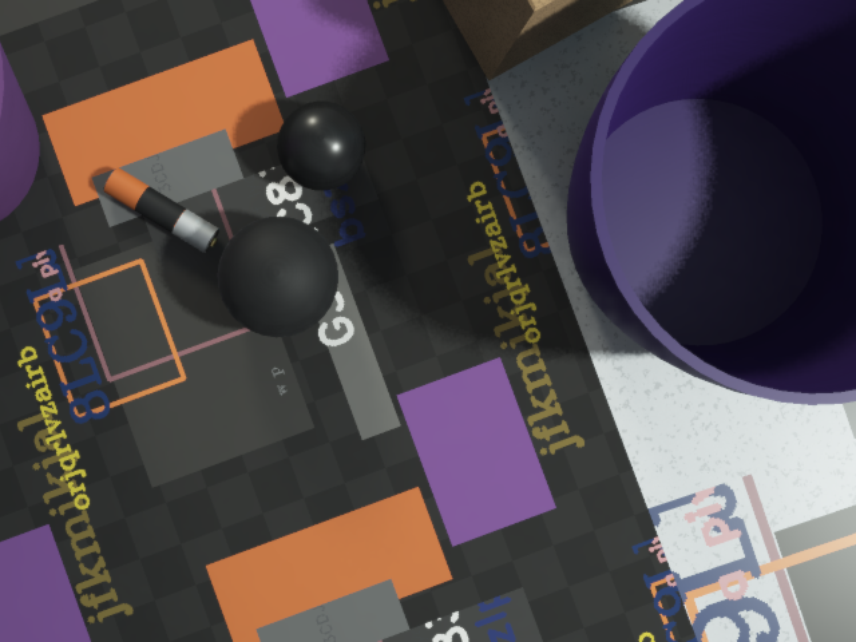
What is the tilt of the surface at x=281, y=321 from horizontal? 52°.
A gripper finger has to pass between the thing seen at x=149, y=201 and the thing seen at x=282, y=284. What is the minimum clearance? 9 millimeters.
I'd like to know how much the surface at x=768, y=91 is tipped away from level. 78°.
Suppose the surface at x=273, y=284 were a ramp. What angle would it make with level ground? 10°.
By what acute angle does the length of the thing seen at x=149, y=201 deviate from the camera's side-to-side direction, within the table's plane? 31°.
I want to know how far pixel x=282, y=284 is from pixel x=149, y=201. 67 millimeters.
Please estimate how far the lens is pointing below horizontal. 84°.
